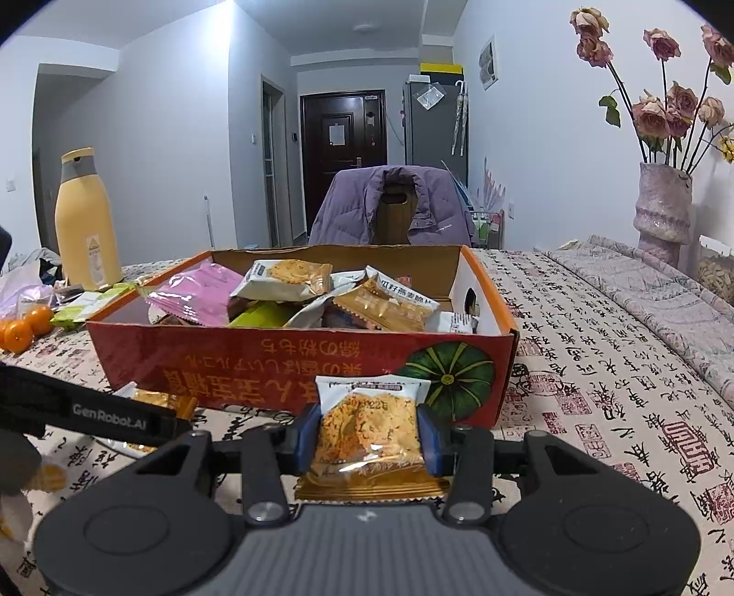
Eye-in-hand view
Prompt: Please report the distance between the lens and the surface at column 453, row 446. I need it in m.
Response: From the lens, the surface at column 453, row 446 is about 0.096 meters away.

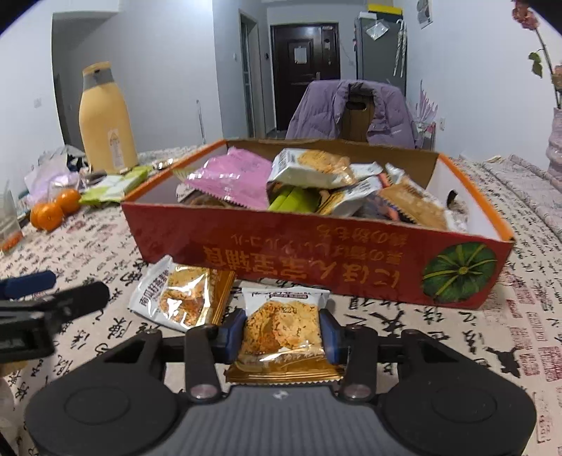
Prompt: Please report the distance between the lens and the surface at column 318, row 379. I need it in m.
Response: From the lens, the surface at column 318, row 379 is about 0.113 meters away.

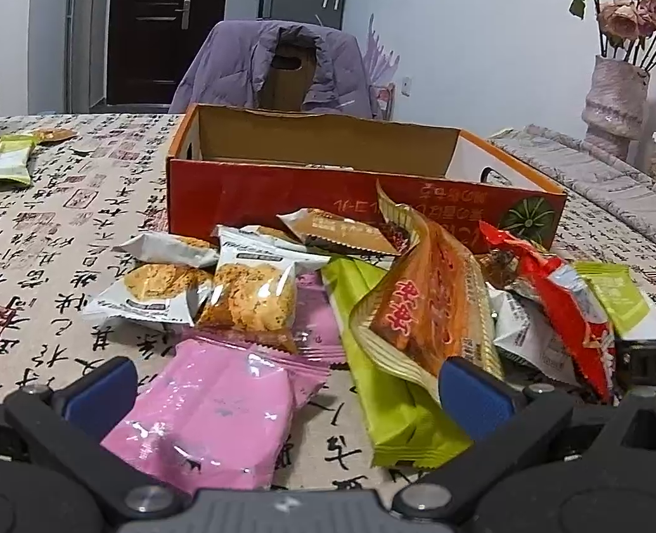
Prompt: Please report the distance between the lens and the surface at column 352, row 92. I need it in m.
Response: From the lens, the surface at column 352, row 92 is about 1.337 meters away.

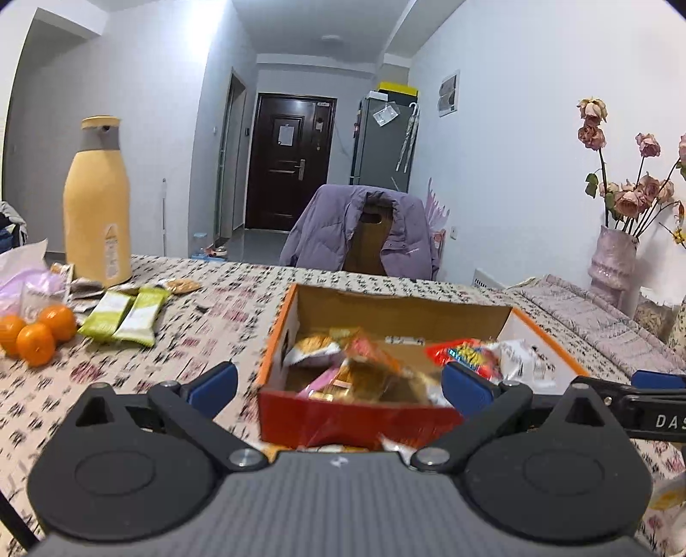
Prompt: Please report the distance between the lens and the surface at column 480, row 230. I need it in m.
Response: From the lens, the surface at column 480, row 230 is about 1.624 meters away.

